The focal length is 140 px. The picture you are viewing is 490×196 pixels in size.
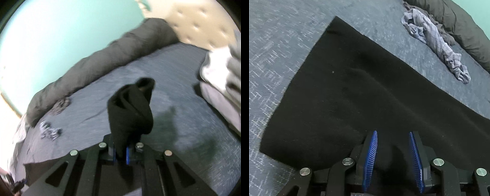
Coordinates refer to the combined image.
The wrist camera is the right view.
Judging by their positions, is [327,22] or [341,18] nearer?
[327,22]

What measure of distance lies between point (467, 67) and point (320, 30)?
1.933 feet

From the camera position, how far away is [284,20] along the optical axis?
0.647ft

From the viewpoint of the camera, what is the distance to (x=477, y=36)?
0.633 metres

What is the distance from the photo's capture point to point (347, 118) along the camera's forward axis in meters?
0.155

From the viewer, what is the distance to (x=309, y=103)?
14.7cm

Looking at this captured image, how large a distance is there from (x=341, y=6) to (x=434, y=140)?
357mm

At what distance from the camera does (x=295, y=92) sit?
149 millimetres

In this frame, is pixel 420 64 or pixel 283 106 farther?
pixel 420 64

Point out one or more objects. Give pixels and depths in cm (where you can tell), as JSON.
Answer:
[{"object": "black garment", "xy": [368, 94], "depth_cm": 17.9}, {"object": "crumpled checked garment", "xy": [436, 41], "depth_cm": 37.3}, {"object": "blue bedspread", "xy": [262, 41]}]

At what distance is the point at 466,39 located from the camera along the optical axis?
0.627 m

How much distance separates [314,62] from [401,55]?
0.623 ft

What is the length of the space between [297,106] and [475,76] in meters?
0.678

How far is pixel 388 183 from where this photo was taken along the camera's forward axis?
143 millimetres

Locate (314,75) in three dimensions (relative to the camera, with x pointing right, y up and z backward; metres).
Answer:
(-0.069, 0.028, -0.168)

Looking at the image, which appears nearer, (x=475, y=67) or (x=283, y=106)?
(x=283, y=106)

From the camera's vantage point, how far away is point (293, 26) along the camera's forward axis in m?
0.201

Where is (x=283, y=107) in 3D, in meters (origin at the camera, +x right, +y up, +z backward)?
(-0.094, -0.010, -0.135)
